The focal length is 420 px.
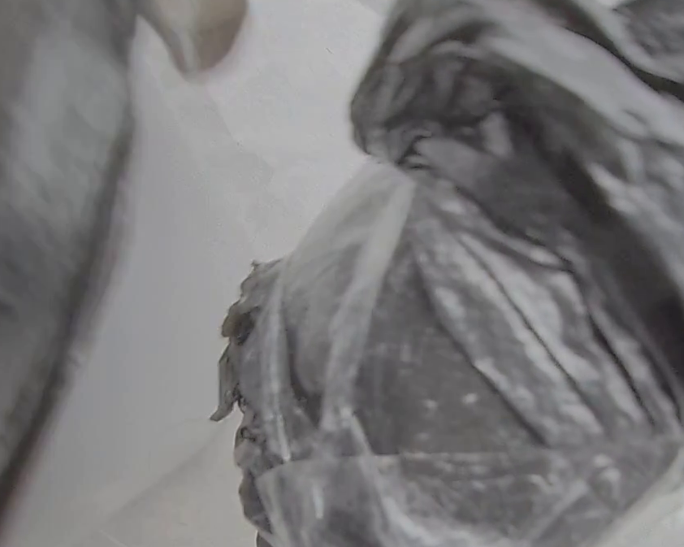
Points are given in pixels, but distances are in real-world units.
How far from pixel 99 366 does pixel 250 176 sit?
0.145 m

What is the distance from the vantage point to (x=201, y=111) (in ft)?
0.934

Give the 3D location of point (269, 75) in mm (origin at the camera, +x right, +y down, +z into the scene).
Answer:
(-53, -140, 290)

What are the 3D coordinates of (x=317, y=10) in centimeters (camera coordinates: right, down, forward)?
(-2.2, -19.8, 29.9)

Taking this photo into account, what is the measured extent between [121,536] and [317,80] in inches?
12.91

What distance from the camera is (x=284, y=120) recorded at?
0.927ft

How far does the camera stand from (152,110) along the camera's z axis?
0.818 ft

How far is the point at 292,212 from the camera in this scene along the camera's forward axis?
0.268m

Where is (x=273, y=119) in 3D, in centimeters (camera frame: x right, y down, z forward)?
(-4.7, -10.4, 28.3)

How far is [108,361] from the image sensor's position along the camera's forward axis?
20.9 cm

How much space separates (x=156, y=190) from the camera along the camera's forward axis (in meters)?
0.230

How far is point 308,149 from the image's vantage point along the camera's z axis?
10.92 inches

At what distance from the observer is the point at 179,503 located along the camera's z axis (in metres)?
0.229

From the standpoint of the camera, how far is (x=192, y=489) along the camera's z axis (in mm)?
231
